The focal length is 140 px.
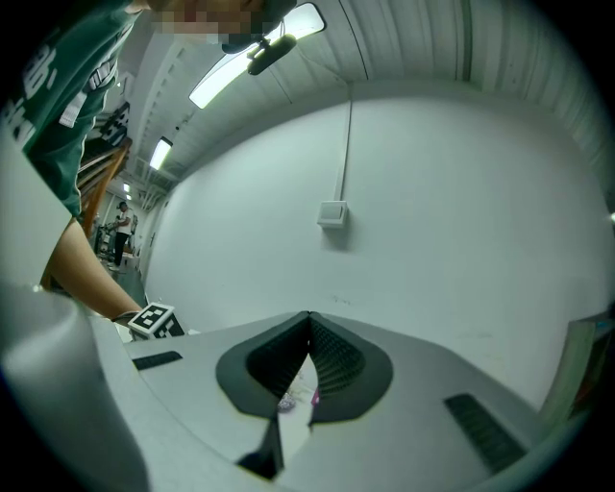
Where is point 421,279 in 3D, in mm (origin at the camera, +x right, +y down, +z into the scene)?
(296, 95, 327)

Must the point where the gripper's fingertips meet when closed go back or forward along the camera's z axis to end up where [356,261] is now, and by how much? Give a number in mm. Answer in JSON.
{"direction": "forward", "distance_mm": 311}

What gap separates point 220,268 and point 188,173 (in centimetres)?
228.4

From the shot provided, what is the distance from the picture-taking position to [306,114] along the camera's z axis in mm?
799

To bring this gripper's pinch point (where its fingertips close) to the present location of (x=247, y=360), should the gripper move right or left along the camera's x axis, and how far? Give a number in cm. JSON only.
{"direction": "left", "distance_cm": 2.2}

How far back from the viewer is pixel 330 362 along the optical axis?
0.077 meters

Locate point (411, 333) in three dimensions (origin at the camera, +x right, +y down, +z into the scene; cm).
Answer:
(26.3, 23.5, 29.6)

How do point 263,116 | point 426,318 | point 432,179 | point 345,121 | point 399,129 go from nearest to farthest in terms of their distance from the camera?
point 426,318 < point 432,179 < point 399,129 < point 345,121 < point 263,116

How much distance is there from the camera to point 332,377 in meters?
0.072

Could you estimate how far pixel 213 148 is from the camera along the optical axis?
60.83 inches

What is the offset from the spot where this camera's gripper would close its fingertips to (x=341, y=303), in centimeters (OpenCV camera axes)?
(9.8, 12.1, 29.5)

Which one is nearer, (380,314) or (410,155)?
(380,314)

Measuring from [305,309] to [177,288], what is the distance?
1.201m

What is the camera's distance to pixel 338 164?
544 mm

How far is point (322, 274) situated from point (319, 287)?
43mm

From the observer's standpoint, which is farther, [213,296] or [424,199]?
[213,296]

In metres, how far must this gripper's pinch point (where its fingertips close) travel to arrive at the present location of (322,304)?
0.347

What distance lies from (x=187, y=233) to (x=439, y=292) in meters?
1.635

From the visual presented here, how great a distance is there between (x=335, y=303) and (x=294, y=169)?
607mm

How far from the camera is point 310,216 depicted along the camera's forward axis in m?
0.534

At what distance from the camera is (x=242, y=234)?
0.682 m

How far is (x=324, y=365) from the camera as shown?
0.081 metres

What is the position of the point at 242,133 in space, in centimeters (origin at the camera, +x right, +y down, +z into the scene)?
(-69.9, -114.2, 120.8)

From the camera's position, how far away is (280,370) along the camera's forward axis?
72mm

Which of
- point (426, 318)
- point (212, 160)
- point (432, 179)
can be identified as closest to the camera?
point (426, 318)

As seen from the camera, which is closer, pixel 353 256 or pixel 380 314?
pixel 380 314

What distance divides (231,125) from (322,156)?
1535 mm
